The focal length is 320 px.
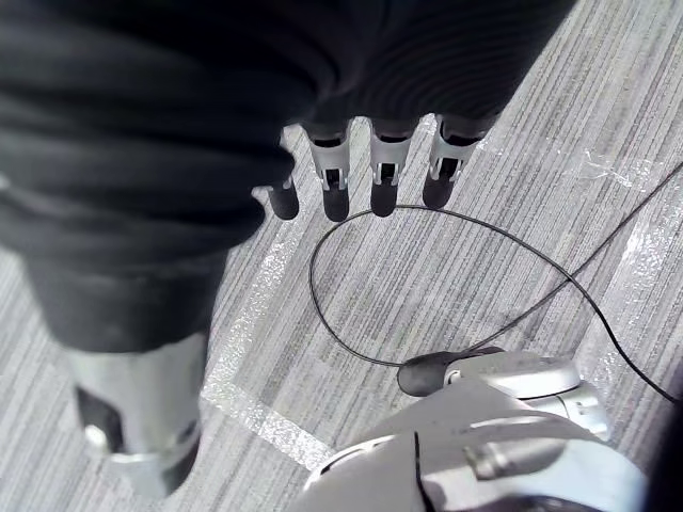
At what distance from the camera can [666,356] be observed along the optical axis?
0.484m

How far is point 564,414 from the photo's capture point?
0.878 ft

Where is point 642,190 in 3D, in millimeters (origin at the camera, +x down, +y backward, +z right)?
(-127, -518, 503)

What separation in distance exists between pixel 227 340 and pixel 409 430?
1.673 ft

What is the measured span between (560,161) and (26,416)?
1.209 m

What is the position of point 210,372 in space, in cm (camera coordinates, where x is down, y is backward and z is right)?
(20.2, -62.0, -23.9)

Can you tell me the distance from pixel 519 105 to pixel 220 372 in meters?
0.737

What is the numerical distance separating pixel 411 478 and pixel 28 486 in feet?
3.178

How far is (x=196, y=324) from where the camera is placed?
0.069m

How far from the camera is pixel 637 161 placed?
524 mm

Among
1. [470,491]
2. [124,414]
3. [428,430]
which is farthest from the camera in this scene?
[428,430]

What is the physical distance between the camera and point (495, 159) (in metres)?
0.569

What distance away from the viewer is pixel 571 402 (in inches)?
10.71

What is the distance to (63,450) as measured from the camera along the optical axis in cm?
67.0

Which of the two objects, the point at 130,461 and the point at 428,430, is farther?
the point at 428,430

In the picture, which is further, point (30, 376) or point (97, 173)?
point (30, 376)

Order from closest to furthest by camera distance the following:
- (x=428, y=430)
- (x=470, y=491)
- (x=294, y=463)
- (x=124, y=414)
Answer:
(x=124, y=414) → (x=470, y=491) → (x=428, y=430) → (x=294, y=463)

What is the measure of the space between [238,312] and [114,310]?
59.4 cm

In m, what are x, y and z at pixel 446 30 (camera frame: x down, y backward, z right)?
(-0.049, -0.066, 0.023)

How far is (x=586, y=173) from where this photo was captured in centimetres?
53.7

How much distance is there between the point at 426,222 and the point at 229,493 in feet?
1.979

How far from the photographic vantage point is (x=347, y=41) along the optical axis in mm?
59

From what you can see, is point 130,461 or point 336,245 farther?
point 336,245
